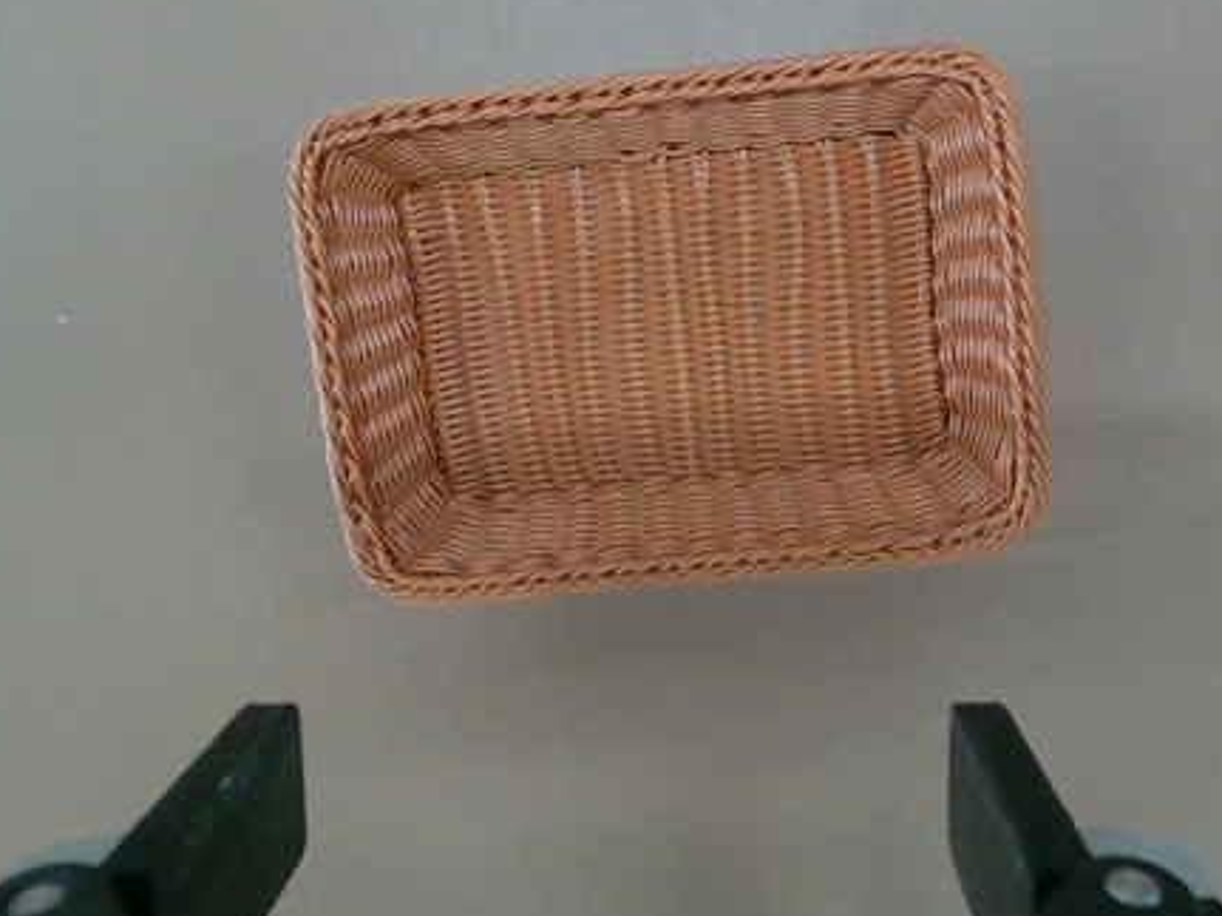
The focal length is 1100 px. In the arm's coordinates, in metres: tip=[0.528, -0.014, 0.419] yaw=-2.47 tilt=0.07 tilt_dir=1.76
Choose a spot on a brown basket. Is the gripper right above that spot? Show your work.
Brown basket: pixel (684, 321)
Going straight down, the gripper lands at: (705, 311)
Gap right in the image ≈ -0.011 m
Gap up in the image ≈ -0.005 m
Image right, in the arm's axes = (cos(yaw), sin(yaw)) = (cos(-2.47), sin(-2.47)) = (-0.783, -0.622)
Image up, in the arm's axes = (-sin(yaw), cos(yaw)) = (0.622, -0.783)
Move = gap right × image right + gap up × image up = -0.011 × (-0.783, -0.622) + (-0.005) × (0.622, -0.783) = (0.006, 0.011) m
New position = tip + move = (0.528, -0.014) + (0.006, 0.011) = (0.534, -0.003) m
Length of the move = √(0.006² + 0.011²) = 0.013 m
Lined up (within 0.02 m)? 0.013 < 0.02, so yes
